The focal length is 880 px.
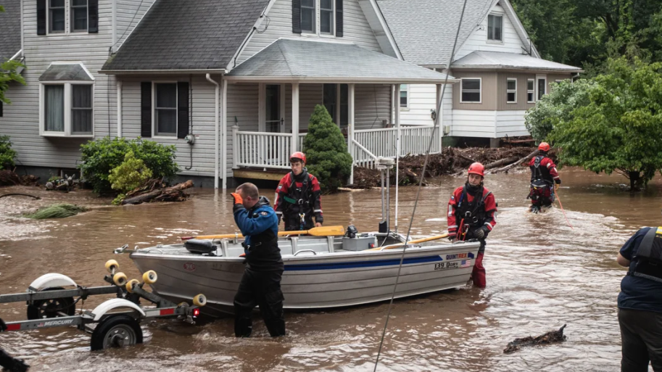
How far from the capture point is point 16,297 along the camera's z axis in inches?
352

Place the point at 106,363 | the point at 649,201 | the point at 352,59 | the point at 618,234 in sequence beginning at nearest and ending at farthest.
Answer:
the point at 106,363 < the point at 618,234 < the point at 649,201 < the point at 352,59

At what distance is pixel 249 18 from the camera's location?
23649 millimetres

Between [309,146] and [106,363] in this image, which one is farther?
[309,146]

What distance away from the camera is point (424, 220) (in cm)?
1833

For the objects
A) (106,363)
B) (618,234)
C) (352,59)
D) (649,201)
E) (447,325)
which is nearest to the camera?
(106,363)

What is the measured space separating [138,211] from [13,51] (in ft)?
35.4

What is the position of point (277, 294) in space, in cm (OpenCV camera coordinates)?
(-58, 117, 945)

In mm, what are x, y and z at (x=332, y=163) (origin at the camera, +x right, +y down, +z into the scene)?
(37, -579, 22677)

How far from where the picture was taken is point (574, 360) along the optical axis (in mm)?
8974

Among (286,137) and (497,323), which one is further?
(286,137)

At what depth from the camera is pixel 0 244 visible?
15.4 meters

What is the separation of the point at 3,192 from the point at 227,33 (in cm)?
727

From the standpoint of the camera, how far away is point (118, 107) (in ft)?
82.4

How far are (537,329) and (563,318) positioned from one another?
62cm

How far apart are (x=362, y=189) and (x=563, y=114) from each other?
414 inches

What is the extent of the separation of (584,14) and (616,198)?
3253 cm

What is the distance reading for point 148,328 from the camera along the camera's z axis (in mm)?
9986

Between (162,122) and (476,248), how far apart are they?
14993 mm

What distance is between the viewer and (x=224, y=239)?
10922 mm

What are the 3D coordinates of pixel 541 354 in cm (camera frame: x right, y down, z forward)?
(219, 175, 917)

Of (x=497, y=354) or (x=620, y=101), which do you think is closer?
(x=497, y=354)

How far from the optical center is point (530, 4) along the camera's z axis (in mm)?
48199
